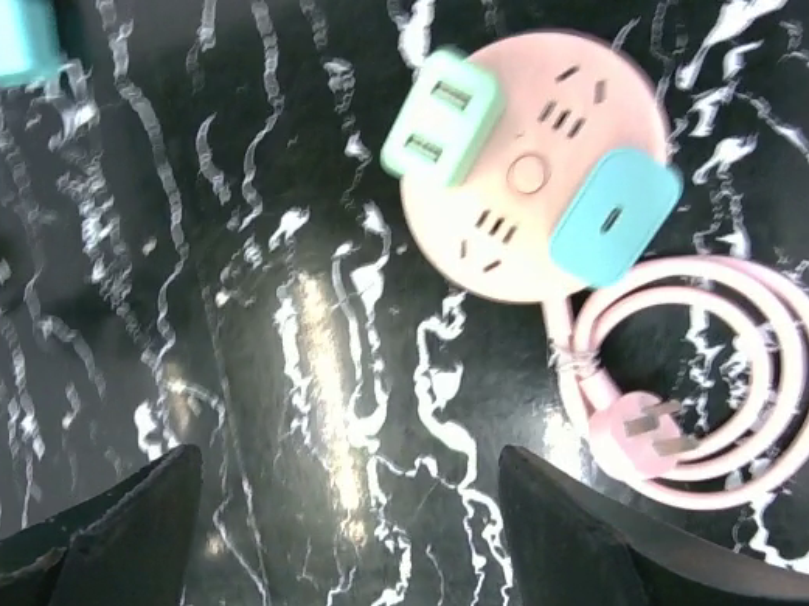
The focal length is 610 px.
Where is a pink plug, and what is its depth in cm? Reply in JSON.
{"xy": [637, 442], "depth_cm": 25.1}
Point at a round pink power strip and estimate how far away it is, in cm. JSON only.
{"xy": [583, 101], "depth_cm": 22.5}
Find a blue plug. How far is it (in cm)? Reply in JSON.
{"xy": [5, 42], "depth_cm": 28.6}
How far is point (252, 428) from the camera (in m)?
0.335
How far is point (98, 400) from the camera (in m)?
0.359
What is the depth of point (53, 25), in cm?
30.0
